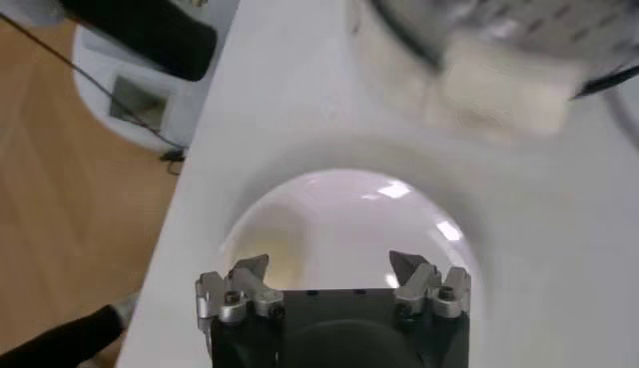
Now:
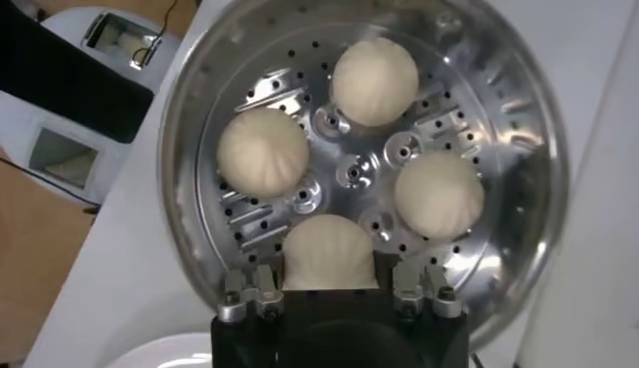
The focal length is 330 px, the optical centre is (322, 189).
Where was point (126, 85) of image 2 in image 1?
[191, 20]
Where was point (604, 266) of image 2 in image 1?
out of view
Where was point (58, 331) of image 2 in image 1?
[191, 189]
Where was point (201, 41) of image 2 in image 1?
out of view
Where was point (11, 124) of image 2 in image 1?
[90, 75]
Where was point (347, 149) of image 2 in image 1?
out of view
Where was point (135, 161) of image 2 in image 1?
[246, 15]
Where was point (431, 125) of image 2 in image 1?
out of view
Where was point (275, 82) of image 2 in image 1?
out of view
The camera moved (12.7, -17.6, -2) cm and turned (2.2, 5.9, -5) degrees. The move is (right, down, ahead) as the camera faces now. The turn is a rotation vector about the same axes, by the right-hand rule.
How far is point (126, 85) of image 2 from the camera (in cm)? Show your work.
Same point in image 1: (191, 20)
Lens distortion: small
Without the rotation = (191, 20) rotated by (-2.2, -5.9, 5) degrees = (168, 16)
Shift in y = 16 - 85 = -69 px
Pixels from centre = 16 - 189 = -173 px
Depth = (focal length * move down - pixels from centre * move ahead) / shift = (330 * (-17.6) - (-173) * (-2)) / (-69) = (-5808 - 346) / (-69) = -6154 / (-69) = 89.2 cm
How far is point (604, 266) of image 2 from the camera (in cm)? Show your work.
Same point in image 1: out of view, so can't triangulate
Estimated depth ≈ 46.8 cm
